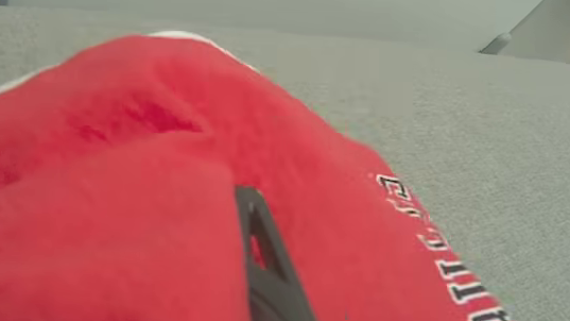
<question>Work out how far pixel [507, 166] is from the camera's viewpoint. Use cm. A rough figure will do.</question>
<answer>Approx. 37 centimetres</answer>
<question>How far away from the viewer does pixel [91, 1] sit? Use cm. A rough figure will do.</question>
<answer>Approx. 55 centimetres</answer>
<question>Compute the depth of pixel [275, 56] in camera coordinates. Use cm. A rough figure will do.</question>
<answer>Approx. 34 centimetres</answer>
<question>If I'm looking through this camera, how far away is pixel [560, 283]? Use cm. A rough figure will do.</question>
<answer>Approx. 31 centimetres</answer>
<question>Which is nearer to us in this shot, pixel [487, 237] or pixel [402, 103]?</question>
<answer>Pixel [487, 237]</answer>
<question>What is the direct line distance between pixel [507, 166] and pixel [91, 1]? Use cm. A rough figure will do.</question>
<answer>Approx. 44 centimetres</answer>
